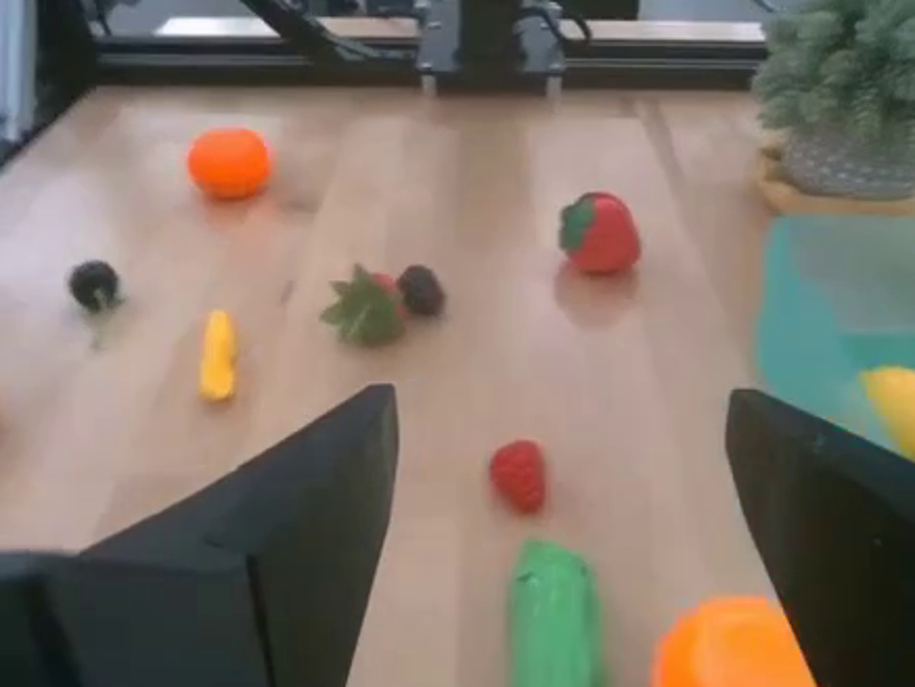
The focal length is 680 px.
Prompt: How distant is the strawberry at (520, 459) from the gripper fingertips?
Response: approximately 163 mm

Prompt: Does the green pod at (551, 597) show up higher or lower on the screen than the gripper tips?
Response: lower

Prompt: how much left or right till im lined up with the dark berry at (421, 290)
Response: left: 50 mm

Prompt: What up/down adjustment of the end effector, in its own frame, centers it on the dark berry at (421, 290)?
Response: down: 55 mm

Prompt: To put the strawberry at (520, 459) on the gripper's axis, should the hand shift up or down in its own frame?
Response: down

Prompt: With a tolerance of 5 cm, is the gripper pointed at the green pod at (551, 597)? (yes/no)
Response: no

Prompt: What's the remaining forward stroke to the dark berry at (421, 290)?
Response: approximately 241 mm

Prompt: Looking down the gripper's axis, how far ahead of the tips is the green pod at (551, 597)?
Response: approximately 77 mm

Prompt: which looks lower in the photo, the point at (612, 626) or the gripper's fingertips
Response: the point at (612, 626)

